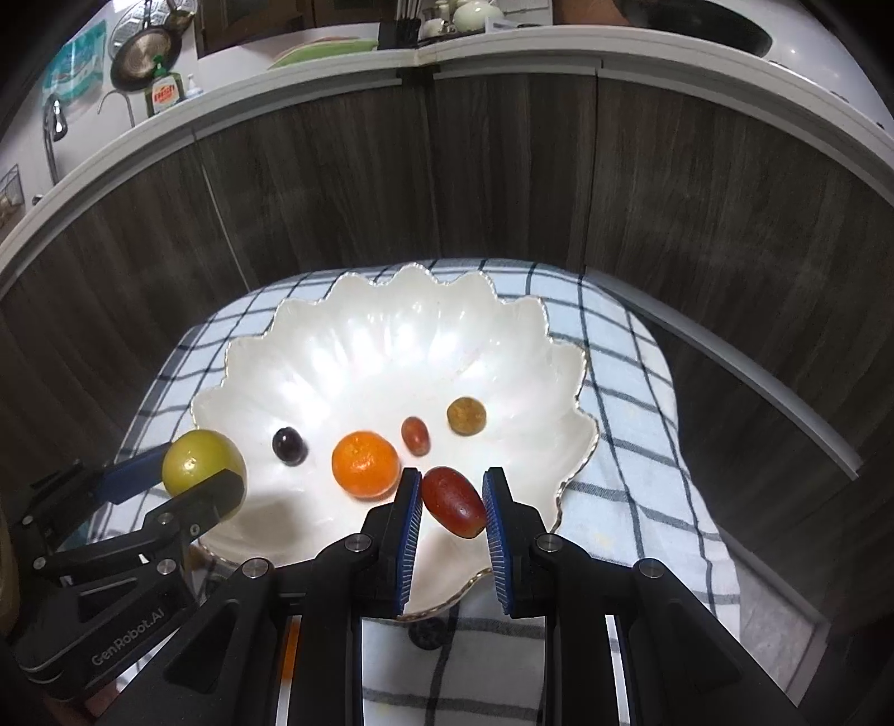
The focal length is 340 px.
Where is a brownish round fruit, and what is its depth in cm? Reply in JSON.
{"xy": [465, 415], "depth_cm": 23.9}
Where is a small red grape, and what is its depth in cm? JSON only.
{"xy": [415, 434], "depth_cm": 23.6}
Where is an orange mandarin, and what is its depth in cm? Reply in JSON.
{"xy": [365, 464], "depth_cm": 20.4}
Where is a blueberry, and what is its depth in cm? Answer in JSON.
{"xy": [429, 633], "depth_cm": 15.4}
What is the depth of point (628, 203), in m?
0.380
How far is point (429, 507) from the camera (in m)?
0.113
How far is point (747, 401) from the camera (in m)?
0.365
